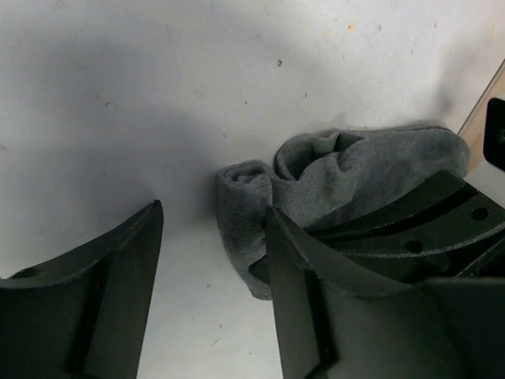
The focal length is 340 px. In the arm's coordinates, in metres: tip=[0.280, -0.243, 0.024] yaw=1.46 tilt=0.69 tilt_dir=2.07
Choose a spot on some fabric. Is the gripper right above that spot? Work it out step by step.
Fabric: at (330, 177)
Where the gripper would land: (195, 195)
Gap right in the image ≈ 0.063 m
Gap up in the image ≈ 0.001 m
Image right, in the arm's axes = (cos(yaw), sin(yaw)) = (cos(1.46), sin(1.46)) = (0.111, 0.994)
Image up, in the arm's axes = (-sin(yaw), cos(yaw)) = (-0.994, 0.111)
Move = gap right × image right + gap up × image up = 0.063 × (0.111, 0.994) + 0.001 × (-0.994, 0.111) = (0.006, 0.063) m
Target = tip + move = (0.280, -0.243) + (0.006, 0.063) = (0.286, -0.180) m
Distance to move = √(0.006² + 0.063²) = 0.063 m
Lined up (within 0.02 m)? 0.063 ≥ 0.02, so no
